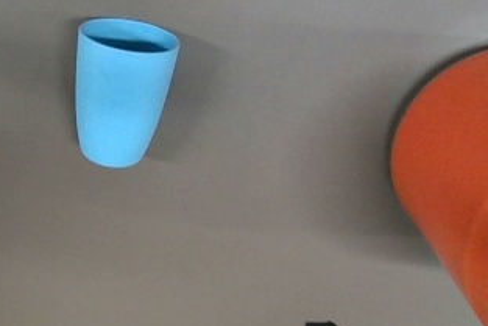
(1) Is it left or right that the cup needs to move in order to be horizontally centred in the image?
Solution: Right.
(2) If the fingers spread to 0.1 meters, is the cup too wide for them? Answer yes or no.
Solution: No.
